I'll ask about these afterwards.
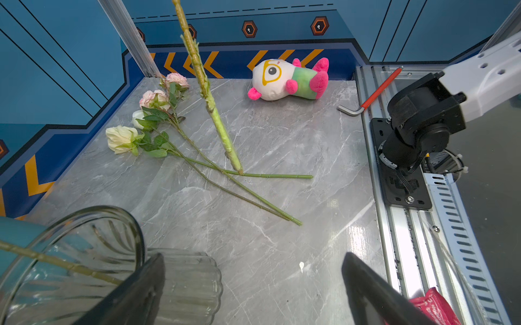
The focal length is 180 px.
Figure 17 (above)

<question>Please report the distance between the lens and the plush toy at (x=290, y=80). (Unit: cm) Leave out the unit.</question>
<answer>44.7</answer>
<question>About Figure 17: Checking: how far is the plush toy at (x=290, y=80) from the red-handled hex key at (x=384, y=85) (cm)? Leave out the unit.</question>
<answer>24.9</answer>
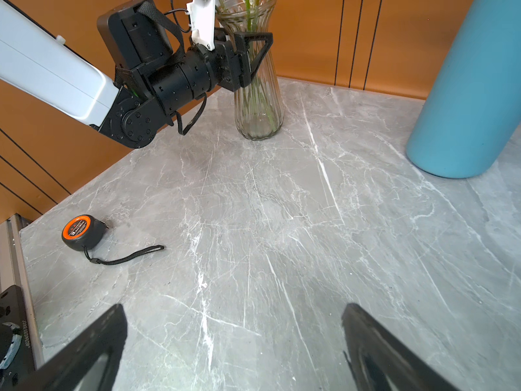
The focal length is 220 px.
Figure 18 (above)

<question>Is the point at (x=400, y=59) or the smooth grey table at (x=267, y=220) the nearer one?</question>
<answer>smooth grey table at (x=267, y=220)</answer>
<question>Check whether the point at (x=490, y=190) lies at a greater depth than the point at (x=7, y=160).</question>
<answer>Nope.</answer>
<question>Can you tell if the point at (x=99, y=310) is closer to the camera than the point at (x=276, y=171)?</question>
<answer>Yep.</answer>
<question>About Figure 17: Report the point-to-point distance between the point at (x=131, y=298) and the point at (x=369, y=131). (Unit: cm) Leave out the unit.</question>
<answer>47.2</answer>
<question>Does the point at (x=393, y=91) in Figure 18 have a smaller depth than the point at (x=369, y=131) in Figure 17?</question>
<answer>Nope.</answer>
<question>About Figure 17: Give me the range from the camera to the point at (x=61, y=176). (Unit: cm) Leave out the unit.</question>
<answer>47.0</answer>
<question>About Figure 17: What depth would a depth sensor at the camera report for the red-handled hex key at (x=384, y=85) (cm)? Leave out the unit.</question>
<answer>47.3</answer>
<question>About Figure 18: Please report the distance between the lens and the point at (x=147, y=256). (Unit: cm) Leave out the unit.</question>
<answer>32.8</answer>
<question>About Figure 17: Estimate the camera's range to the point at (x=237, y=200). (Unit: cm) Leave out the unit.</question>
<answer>36.2</answer>
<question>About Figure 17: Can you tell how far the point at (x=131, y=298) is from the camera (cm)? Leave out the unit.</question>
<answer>6.5</answer>
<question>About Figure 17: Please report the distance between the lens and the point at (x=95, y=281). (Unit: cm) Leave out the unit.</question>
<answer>15.4</answer>
